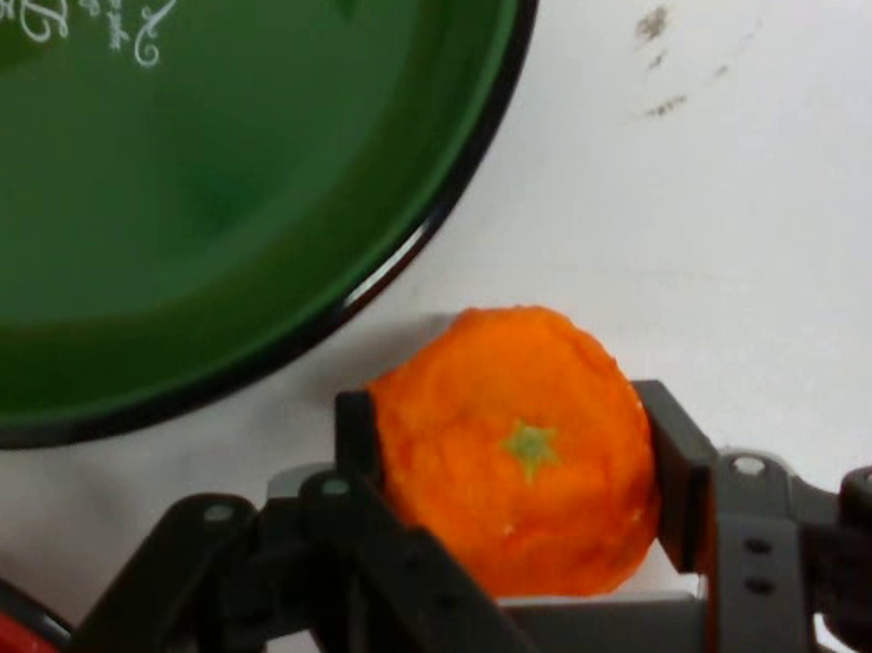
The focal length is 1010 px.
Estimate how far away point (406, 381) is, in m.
0.18
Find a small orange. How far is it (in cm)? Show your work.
Pixel: (513, 426)
Endpoints: (386, 476), (649, 432)
Size in the image = √((649 - 386)² + (476 - 432)²) = 267 px
Real size ≈ 4.5 cm
Depth = focal length · real size / size in the image = 1010 · 4.5 / 267 = 17.0 cm
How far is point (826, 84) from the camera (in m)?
0.21
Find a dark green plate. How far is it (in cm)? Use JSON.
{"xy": [121, 159], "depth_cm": 20.8}
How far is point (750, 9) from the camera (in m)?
0.22
